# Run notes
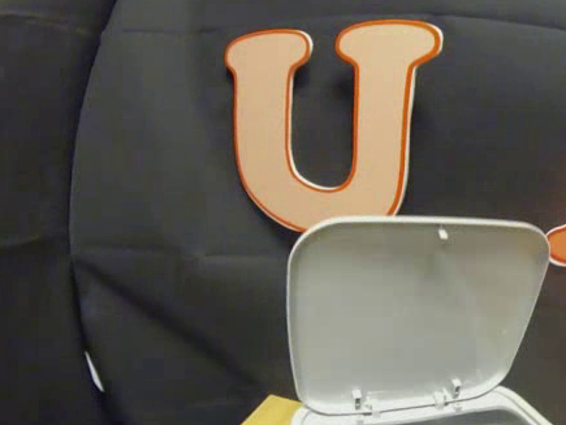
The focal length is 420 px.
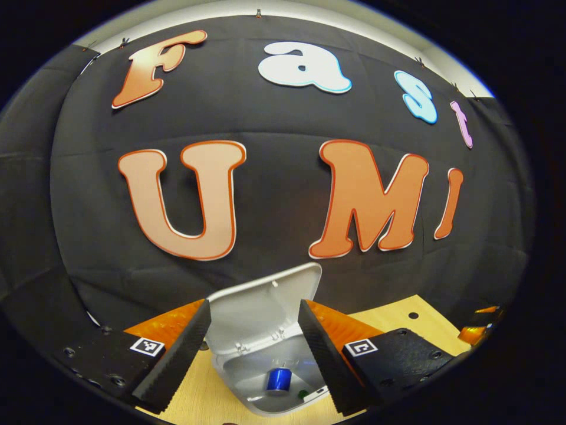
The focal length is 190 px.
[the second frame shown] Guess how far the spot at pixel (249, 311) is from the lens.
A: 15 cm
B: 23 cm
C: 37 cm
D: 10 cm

B

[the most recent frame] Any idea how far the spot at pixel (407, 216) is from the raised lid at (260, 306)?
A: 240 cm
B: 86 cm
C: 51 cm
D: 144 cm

C

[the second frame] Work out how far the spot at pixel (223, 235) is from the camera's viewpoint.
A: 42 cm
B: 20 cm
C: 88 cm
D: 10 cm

A

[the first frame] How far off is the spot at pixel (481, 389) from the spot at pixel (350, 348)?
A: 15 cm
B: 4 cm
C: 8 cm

A

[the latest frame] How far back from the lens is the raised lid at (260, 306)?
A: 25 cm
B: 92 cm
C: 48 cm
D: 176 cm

A

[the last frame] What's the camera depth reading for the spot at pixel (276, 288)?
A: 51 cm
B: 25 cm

B

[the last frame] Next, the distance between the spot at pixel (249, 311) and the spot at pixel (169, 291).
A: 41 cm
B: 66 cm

A

